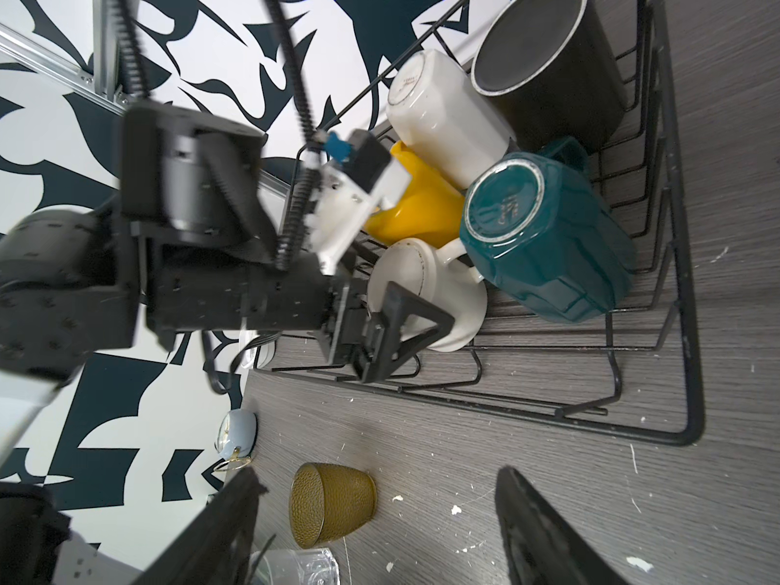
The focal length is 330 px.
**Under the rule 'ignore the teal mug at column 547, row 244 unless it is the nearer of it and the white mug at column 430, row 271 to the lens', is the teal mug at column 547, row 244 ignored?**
No.

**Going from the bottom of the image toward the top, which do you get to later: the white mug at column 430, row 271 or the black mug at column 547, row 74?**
The black mug.

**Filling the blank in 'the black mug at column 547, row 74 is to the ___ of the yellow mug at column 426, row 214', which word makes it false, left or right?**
Left.

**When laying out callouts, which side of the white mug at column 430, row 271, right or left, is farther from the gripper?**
Right.

